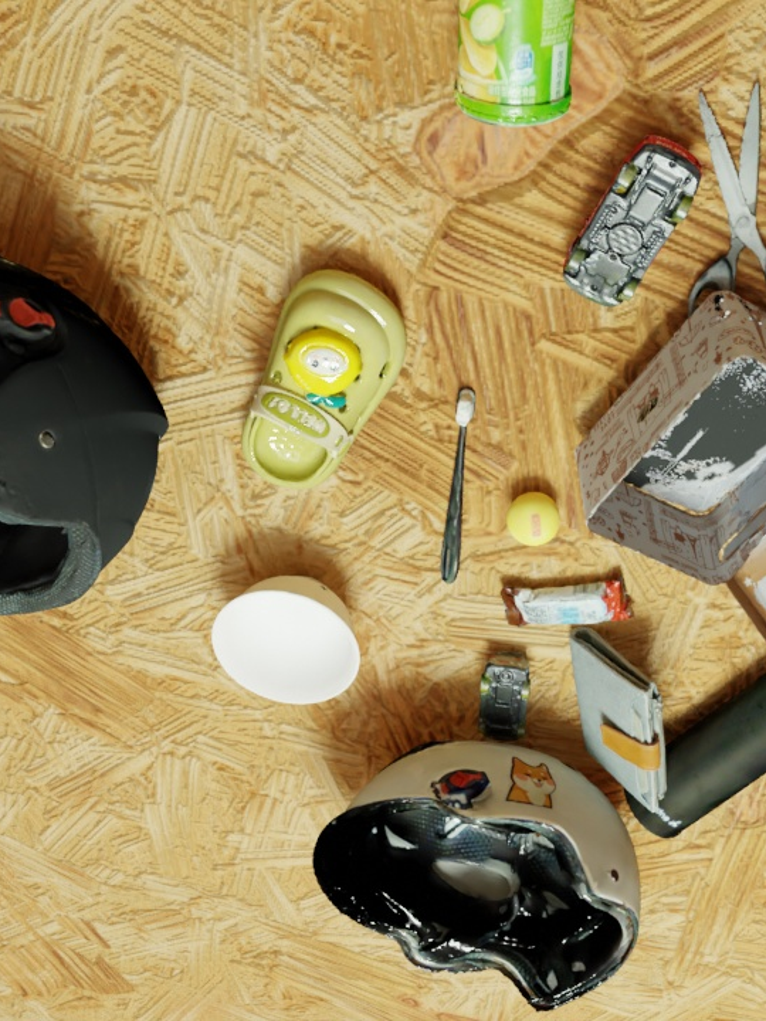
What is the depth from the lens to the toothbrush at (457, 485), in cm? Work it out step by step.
Edges: (467, 386), (448, 583)
Real size across the view ≈ 15.0 cm
Size in pixels = sqrt((467 - 448)^2 + (583 - 386)^2) = 198 px
Focal length ≈ 1300 px
Depth = focal length * real size / size in pixels = 1300 * 15.0 / 198 = 98.5 cm
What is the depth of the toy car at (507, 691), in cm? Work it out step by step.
Edges: (506, 651), (503, 741)
Real size across the view ≈ 7.6 cm
Size in pixels = sqrt((506 - 503)^2 + (741 - 651)^2) = 90 px
Depth = focal length * real size / size in pixels = 1300 * 7.6 / 90 = 109.8 cm
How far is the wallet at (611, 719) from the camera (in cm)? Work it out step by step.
Edges: (577, 628), (658, 811)
Real size across the view ≈ 16.3 cm
Size in pixels = sqrt((658 - 577)^2 + (811 - 628)^2) = 200 px
Depth = focal length * real size / size in pixels = 1300 * 16.3 / 200 = 106.0 cm
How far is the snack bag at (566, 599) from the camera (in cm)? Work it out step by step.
Edges: (505, 608), (629, 600)
Real size across the view ≈ 9.8 cm
Size in pixels = sqrt((629 - 505)^2 + (608 - 600)^2) = 124 px
Depth = focal length * real size / size in pixels = 1300 * 9.8 / 124 = 102.7 cm
